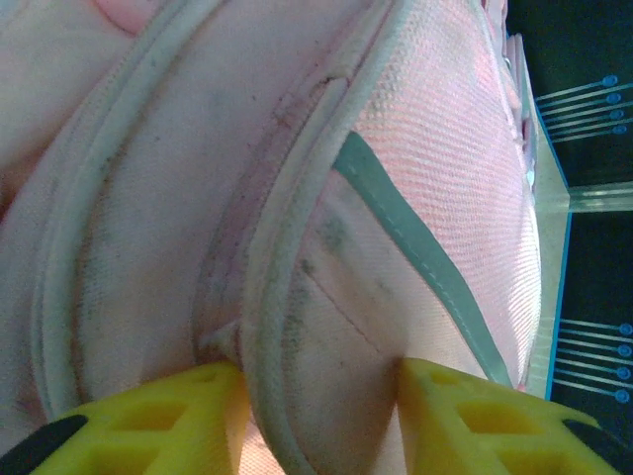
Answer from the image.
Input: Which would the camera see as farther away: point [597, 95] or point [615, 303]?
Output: point [615, 303]
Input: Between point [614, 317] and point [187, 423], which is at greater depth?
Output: point [614, 317]
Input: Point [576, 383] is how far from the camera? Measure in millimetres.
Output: 656
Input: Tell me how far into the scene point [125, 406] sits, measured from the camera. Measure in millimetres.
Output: 67
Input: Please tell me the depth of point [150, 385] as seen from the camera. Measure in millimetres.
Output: 75
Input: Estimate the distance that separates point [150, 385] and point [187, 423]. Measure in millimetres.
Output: 17
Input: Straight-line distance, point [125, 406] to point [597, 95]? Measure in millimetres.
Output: 730
